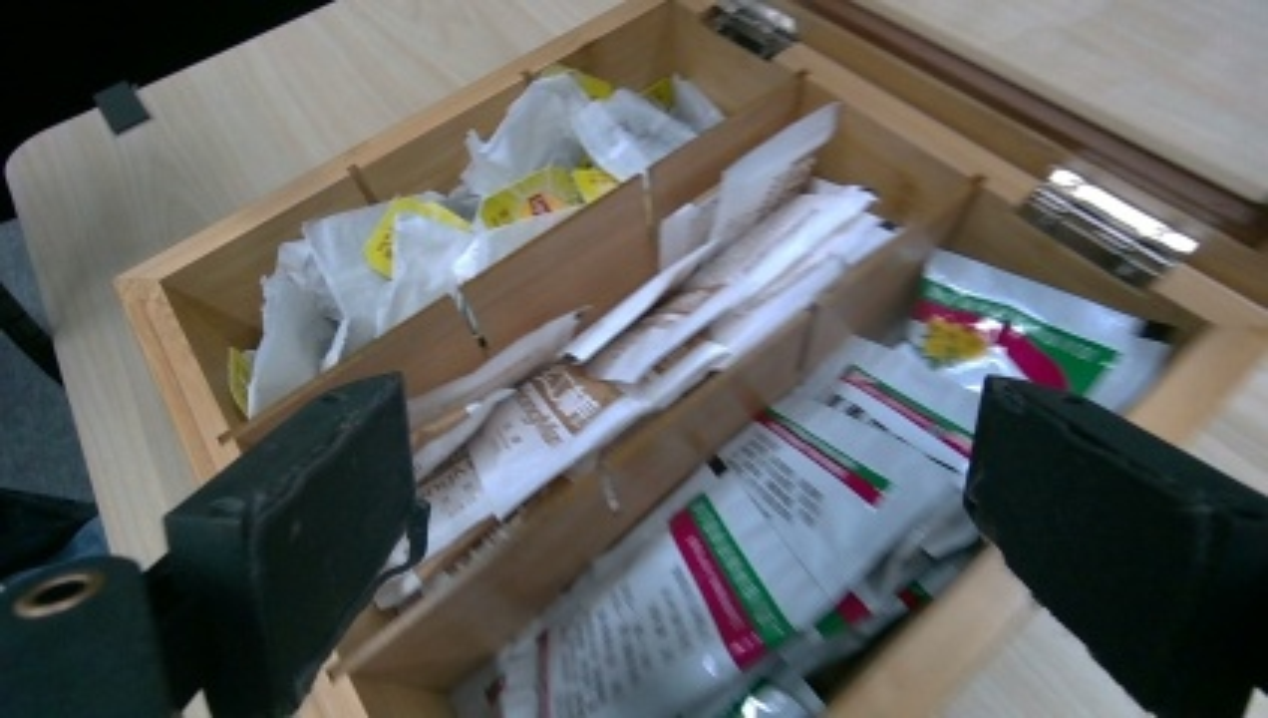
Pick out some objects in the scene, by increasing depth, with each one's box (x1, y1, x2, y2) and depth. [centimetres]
green and white packet: [781, 553, 972, 676]; 13.9 cm
green and white packet: [496, 482, 831, 718]; 14.5 cm
green and white packet: [718, 395, 957, 595]; 15.7 cm
green and white packet: [798, 335, 981, 476]; 18.9 cm
yellow and white packet: [227, 347, 254, 416]; 19.1 cm
green and white packet: [906, 248, 1169, 410]; 19.2 cm
yellow and white packet: [377, 212, 476, 335]; 20.6 cm
wooden compartment box: [117, 0, 1265, 715]; 20.8 cm
yellow and white packet: [362, 197, 470, 278]; 22.1 cm
yellow and white packet: [478, 168, 583, 227]; 22.2 cm
yellow and white packet: [461, 72, 592, 197]; 22.5 cm
yellow and white packet: [571, 168, 619, 203]; 23.3 cm
yellow and white packet: [571, 90, 697, 182]; 24.4 cm
yellow and white packet: [538, 63, 616, 99]; 25.0 cm
yellow and white packet: [643, 75, 724, 132]; 27.2 cm

